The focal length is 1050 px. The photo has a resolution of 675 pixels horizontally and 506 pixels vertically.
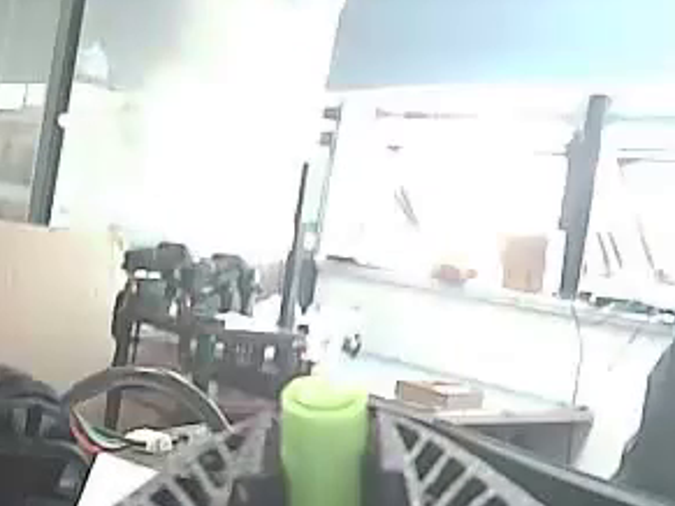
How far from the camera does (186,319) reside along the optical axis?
2.44m

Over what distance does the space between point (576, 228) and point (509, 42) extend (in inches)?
24.10

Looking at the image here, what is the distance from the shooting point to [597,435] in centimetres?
267.4

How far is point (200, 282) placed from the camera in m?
2.50

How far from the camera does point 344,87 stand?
11.704 feet

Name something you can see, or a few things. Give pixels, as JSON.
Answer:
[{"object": "green-capped pen", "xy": [323, 488]}]

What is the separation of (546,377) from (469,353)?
0.885ft

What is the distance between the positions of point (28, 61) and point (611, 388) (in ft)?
6.33

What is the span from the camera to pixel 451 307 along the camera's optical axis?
3.07 m

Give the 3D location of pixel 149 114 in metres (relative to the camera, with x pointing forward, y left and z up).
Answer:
(3.367, 0.594, 0.437)

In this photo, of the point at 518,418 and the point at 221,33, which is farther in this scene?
the point at 221,33

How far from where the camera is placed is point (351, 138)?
353.4 centimetres

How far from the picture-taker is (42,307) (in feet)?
8.10

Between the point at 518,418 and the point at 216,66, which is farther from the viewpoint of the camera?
the point at 216,66

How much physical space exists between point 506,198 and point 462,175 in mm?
193

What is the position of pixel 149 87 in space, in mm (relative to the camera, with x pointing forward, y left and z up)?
(3367, 593, 525)

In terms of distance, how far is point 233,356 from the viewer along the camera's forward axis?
2.46 metres
